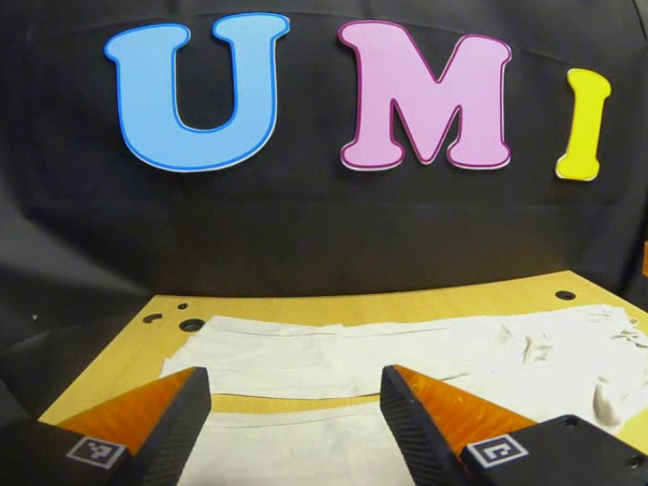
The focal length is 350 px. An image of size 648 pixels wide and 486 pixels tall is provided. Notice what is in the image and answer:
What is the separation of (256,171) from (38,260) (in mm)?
509

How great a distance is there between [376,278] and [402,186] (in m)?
0.21

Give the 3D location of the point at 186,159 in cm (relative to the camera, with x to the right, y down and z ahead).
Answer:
(-21.8, -14.9, 49.8)

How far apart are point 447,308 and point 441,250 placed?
12.6cm

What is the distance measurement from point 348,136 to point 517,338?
46.6cm

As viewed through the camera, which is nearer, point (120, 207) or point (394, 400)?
point (394, 400)

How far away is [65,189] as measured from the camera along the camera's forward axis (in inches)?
19.88

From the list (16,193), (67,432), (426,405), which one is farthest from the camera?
(16,193)

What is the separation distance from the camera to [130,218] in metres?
0.55

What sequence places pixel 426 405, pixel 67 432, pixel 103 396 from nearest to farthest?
pixel 67 432 → pixel 426 405 → pixel 103 396

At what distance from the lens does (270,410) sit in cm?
38.2

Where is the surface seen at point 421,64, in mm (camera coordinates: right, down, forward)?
(167, -327, 479)

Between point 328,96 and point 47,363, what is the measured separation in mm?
846

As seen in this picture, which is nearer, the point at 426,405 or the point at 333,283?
the point at 426,405

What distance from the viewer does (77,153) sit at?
0.48 meters

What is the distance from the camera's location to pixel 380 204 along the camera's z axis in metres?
0.59

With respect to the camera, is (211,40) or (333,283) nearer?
(211,40)

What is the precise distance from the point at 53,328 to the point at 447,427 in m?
0.80

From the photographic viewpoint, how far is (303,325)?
1.908 ft

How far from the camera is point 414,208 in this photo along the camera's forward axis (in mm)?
594

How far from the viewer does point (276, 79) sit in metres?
0.47

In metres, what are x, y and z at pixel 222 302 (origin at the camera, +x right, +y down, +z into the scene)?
(-0.207, 0.141, 0.679)

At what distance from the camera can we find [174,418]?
0.10 meters
